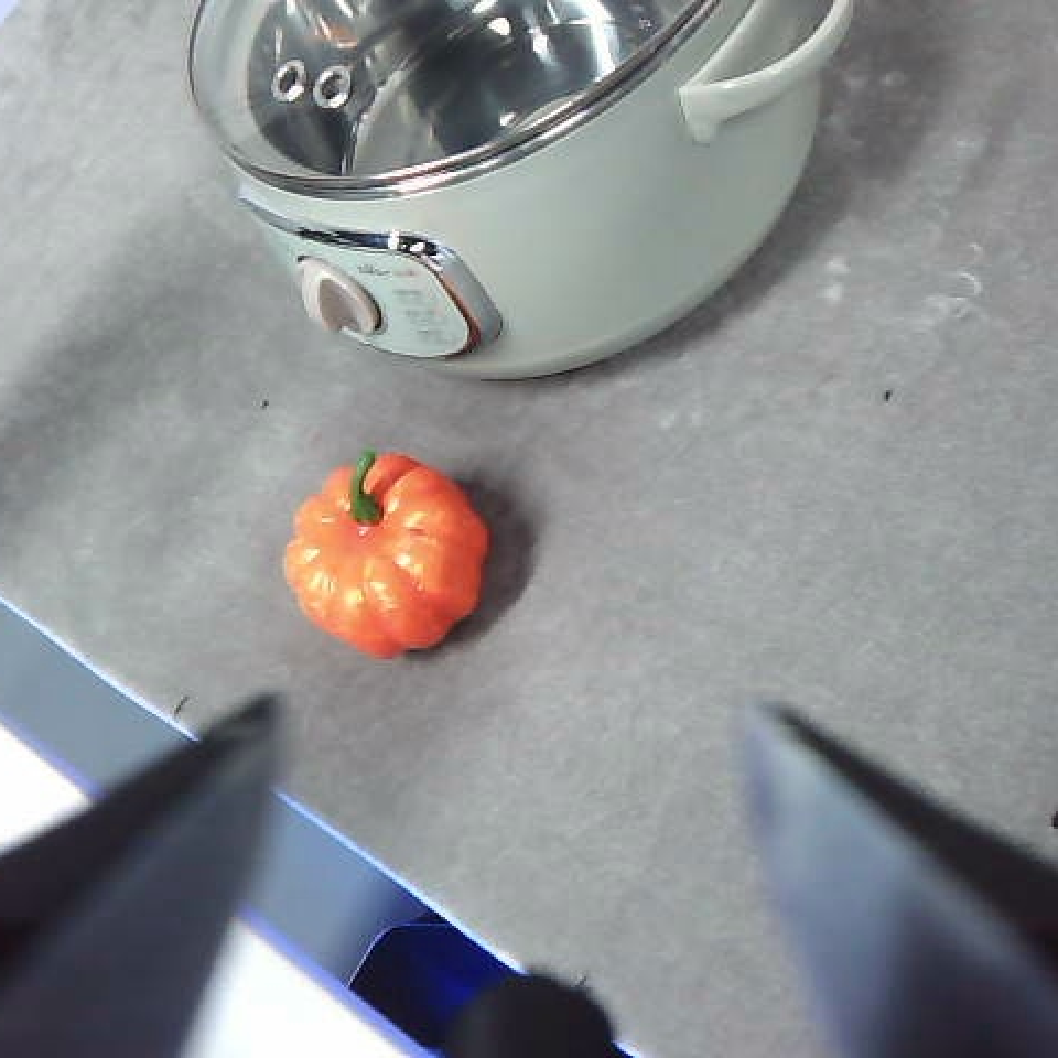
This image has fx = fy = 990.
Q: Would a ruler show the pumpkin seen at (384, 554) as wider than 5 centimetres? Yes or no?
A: Yes.
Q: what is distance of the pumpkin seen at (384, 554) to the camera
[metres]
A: Close to 0.382 metres.
